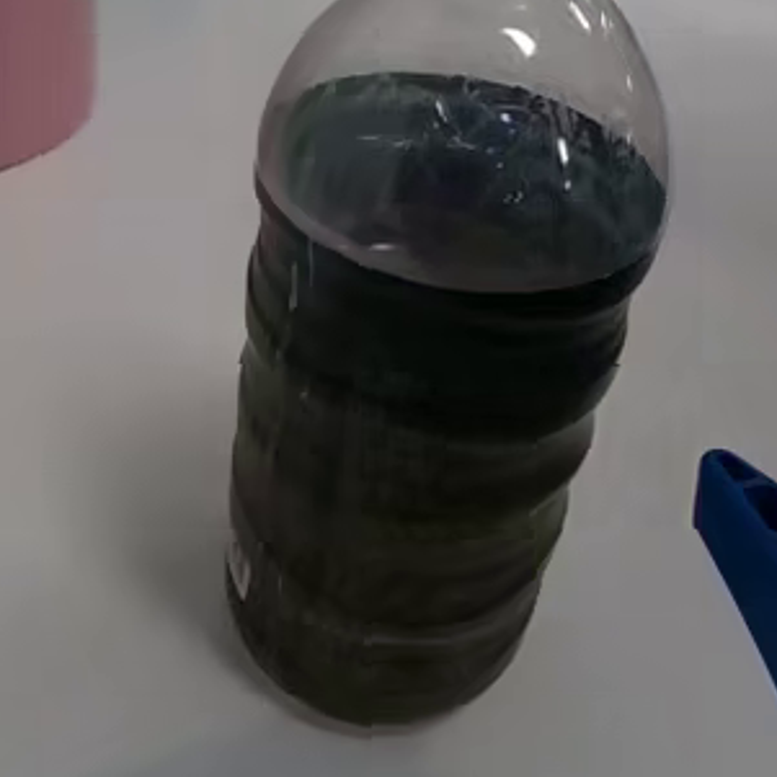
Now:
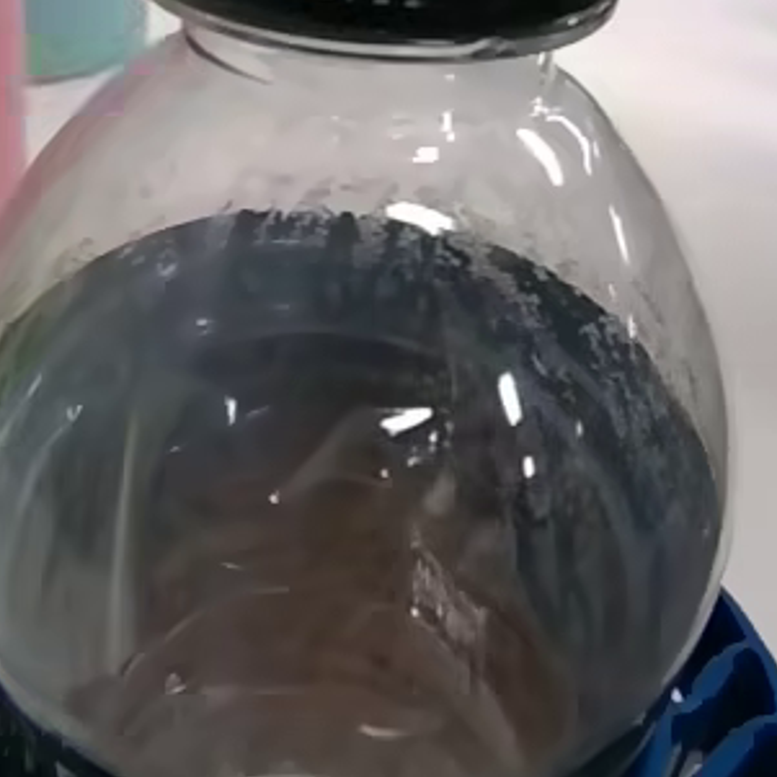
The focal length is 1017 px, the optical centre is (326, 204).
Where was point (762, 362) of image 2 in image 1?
[710, 215]
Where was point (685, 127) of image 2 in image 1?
[673, 26]
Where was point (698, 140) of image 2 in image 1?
[683, 37]
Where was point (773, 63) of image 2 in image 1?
out of view
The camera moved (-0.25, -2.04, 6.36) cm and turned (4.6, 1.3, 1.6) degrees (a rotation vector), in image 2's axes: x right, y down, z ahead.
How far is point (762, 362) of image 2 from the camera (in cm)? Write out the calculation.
In image 1: (710, 215)
Lens distortion: small
Corrected for the turn = (710, 215) rotated by (-4.6, -1.3, -1.6) degrees = (686, 286)
Disparity in x = 686 − 762 = -76 px
Pixels from centre = 686 − 326 = 360 px
Depth = (focal length × move right − pixels from centre × move ahead) ÷ disparity = (1017 × (-0.25) − 360 × 6.36) ÷ (-76) = (-254.25 − 2289.6) ÷ (-76) = -2543.85 ÷ (-76) = 33.5 cm
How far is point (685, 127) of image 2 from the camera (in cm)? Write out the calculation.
In image 1: (673, 26)
Lens distortion: small
Corrected for the turn = (673, 26) rotated by (-4.6, -1.3, -1.6) degrees = (640, 101)
Disparity in x = 640 − 685 = -45 px
Pixels from centre = 640 − 326 = 314 px
Depth = (focal length × move right − pixels from centre × move ahead) ÷ disparity = (1017 × (-0.25) − 314 × 6.36) ÷ (-45) = (-254.25 − 1997.04) ÷ (-45) = -2251.29 ÷ (-45) = 50.0 cm
